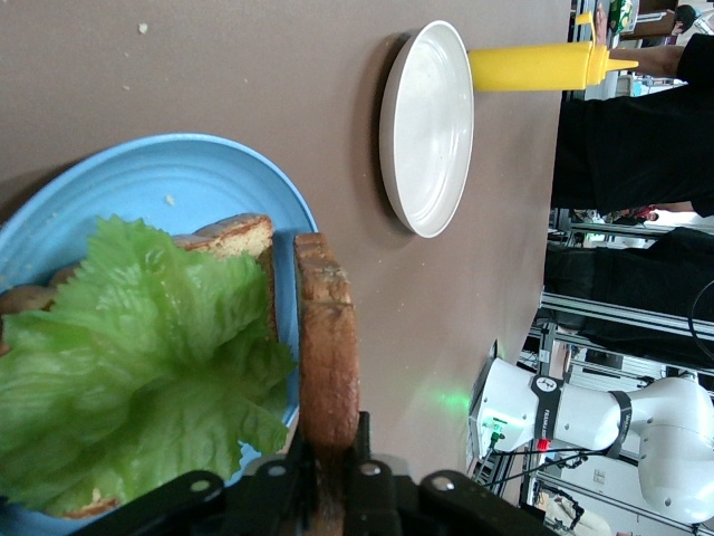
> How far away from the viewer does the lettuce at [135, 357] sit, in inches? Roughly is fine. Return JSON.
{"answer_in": 7}
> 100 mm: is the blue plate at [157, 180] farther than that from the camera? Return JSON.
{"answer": true}
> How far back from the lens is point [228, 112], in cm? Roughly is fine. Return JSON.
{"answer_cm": 24}
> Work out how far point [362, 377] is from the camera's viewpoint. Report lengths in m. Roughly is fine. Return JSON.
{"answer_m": 0.43}
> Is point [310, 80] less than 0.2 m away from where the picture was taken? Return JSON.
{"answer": false}
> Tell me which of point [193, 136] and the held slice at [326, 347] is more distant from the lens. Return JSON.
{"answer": "point [193, 136]"}
